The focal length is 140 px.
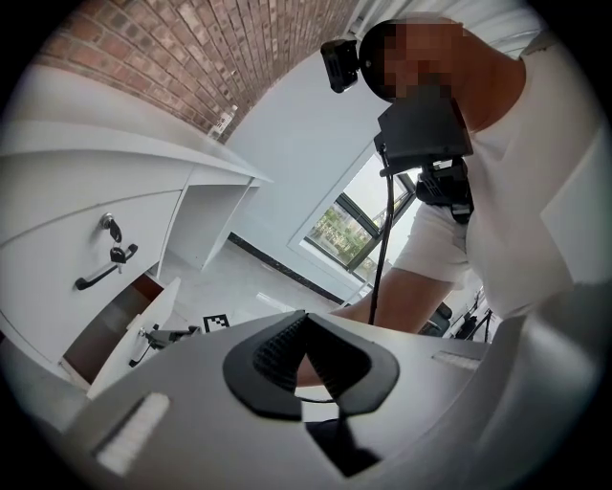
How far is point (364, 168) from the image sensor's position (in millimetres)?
1610

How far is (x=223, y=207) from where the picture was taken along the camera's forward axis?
736 millimetres

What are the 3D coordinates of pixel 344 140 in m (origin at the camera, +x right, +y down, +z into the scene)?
(0.376, -1.038, 1.217)

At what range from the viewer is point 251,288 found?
110.0 centimetres

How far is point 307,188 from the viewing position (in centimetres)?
133.4

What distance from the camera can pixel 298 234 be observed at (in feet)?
4.859

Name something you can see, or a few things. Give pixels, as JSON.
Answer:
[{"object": "drawer", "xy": [120, 345]}]

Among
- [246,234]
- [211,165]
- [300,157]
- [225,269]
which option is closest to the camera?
[211,165]

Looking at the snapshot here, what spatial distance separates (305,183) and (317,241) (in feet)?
2.546

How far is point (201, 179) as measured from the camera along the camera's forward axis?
0.256 meters

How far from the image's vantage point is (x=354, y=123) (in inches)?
45.86

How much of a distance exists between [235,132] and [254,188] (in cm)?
66.1

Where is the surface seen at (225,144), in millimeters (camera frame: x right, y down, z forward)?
(-745, -920, 1064)

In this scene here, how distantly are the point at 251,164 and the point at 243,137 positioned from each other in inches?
10.50

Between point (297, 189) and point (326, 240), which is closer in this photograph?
point (297, 189)

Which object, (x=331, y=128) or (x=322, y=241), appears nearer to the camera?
(x=331, y=128)

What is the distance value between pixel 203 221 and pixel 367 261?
2028mm

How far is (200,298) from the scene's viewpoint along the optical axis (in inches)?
28.38
